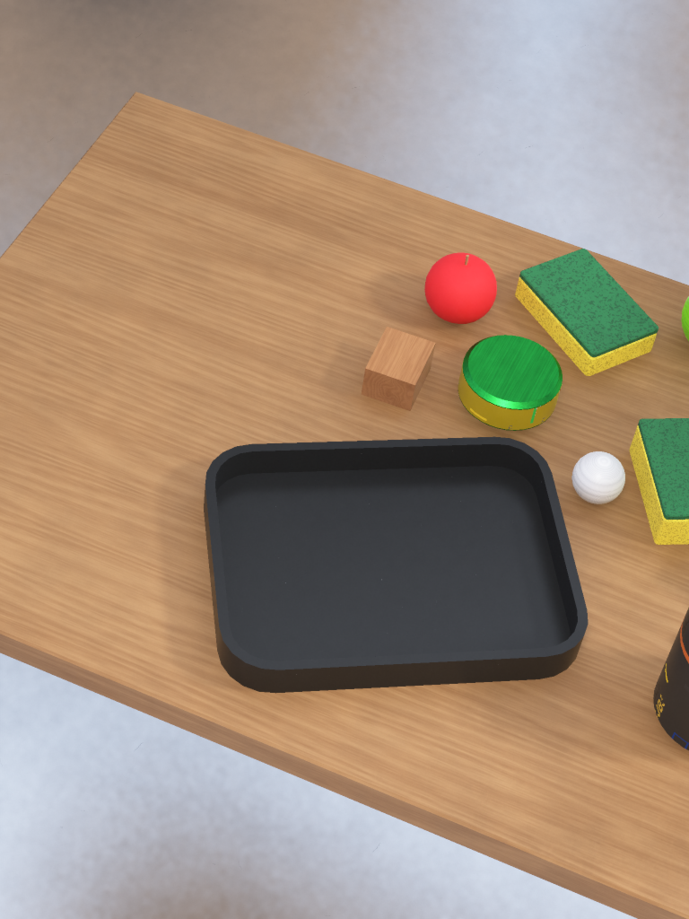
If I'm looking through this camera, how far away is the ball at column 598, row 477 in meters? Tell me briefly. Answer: Somewhere near 1.43 meters.
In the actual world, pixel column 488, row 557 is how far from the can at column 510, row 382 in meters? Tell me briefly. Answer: The distance is about 0.16 meters.
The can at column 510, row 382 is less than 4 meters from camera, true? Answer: yep
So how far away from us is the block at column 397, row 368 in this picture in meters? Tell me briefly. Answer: Around 1.50 meters.
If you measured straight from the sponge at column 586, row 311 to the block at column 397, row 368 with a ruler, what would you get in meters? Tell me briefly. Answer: About 0.19 meters apart.
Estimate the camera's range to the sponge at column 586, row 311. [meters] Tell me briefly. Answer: I'd estimate 1.56 meters.
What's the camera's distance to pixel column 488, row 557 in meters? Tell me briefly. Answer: Estimated at 1.41 meters.
